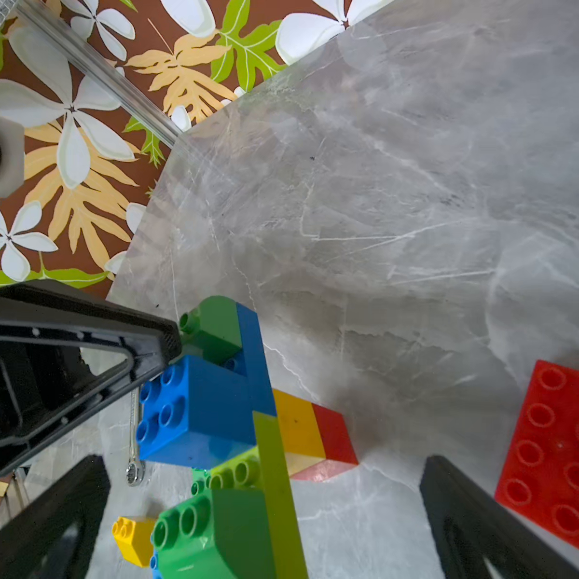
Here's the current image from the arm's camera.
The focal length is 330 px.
Input: How far are the fingers' ends from the blue brick located at x=195, y=429? No need to be exact.
Output: Around 4cm.
Input: the small green brick located at x=211, y=537 relative to the jaws, all three axes please
No need to be exact.
Output: 2cm left; 3cm down; 0cm back.
Input: Looking at the gripper, is the lego located at x=568, y=439 off to its left or its right?
Output: Right.
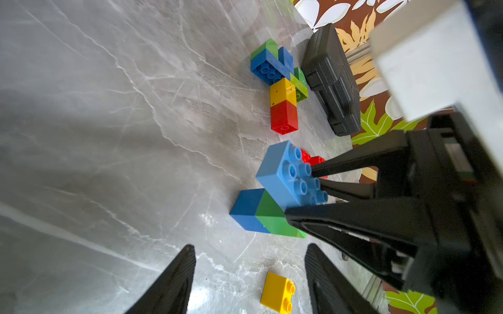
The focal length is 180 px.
Input: How far are the fingers' ends from the green brick located at x=269, y=214? No need to be exact.
Output: Around 7cm.
Input: the yellow brick located at x=278, y=287 relative to the jaws, all three axes please
No need to be exact.
Output: 3cm right; 13cm down; 5cm forward.
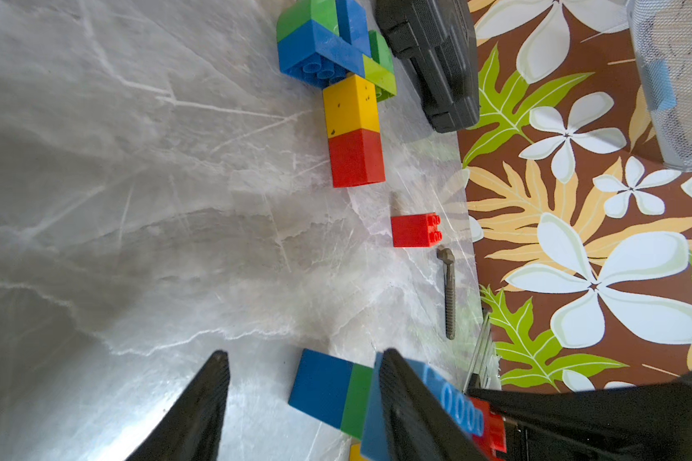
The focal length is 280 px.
Input: How far are the fingers' ends from the yellow brick located at x=349, y=98? No need to be exact.
Output: Around 18cm.
Input: the blue brick located at x=316, y=56 relative to the jaws, all three axes please
No need to be exact.
Output: 1cm right; 9cm up; 15cm forward.
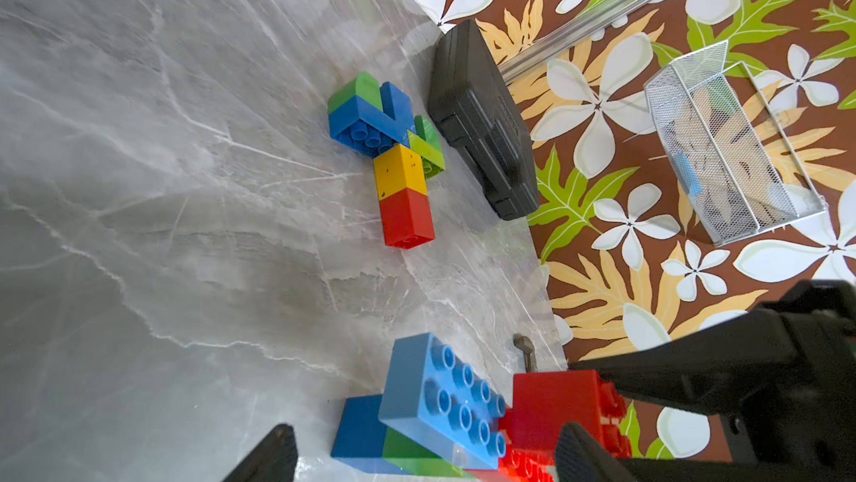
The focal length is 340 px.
Input: How far are the fingers' ends from the black case located at x=474, y=112? No need to be exact.
Output: Around 39cm.
